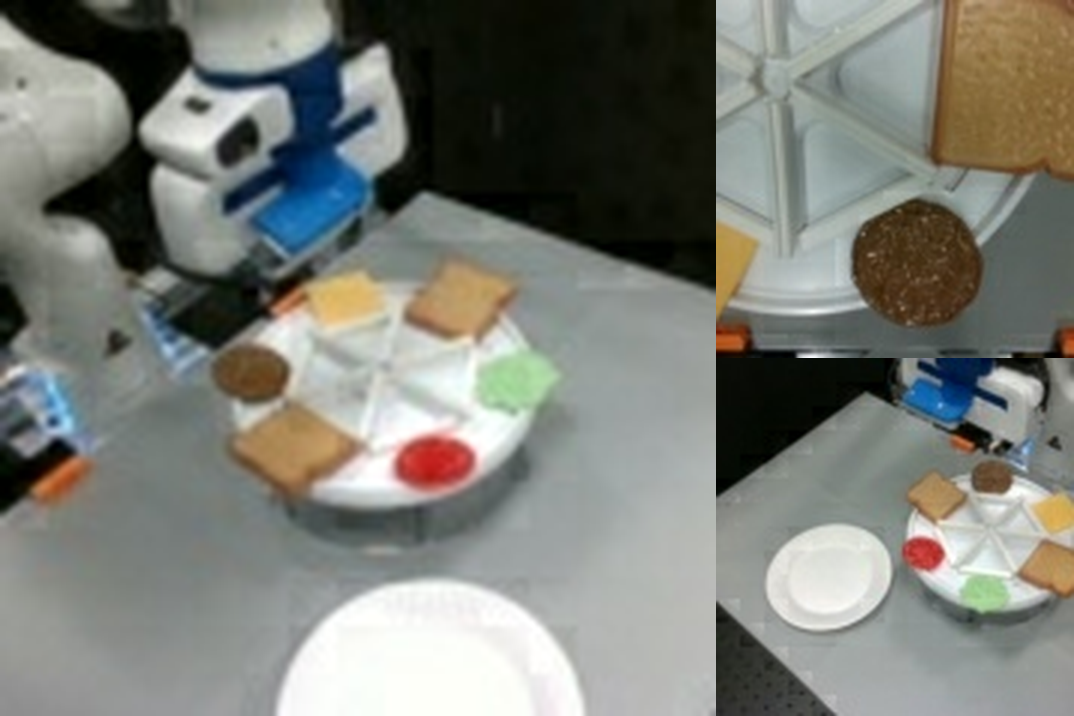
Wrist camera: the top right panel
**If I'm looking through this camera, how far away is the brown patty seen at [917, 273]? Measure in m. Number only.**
0.251

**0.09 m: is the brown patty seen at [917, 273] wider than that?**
Nope

